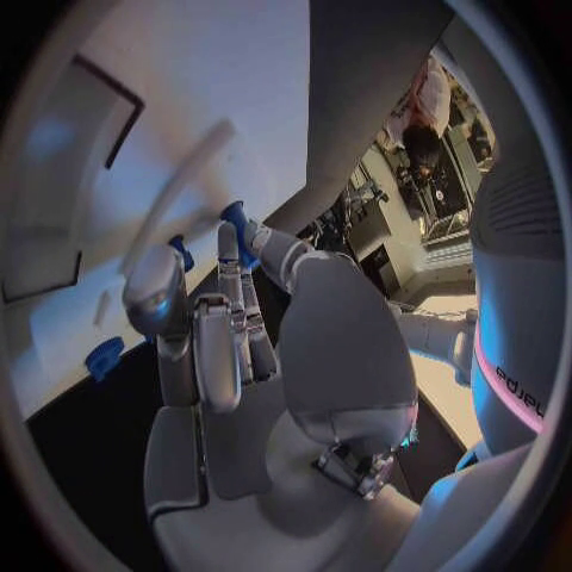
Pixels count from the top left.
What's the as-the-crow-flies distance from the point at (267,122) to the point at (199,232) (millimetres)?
85
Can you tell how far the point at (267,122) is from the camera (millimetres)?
77
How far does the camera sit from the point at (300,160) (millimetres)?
146
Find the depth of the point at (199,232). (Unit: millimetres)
120
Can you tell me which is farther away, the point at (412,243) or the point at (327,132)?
point at (412,243)
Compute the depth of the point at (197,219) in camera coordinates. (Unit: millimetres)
103
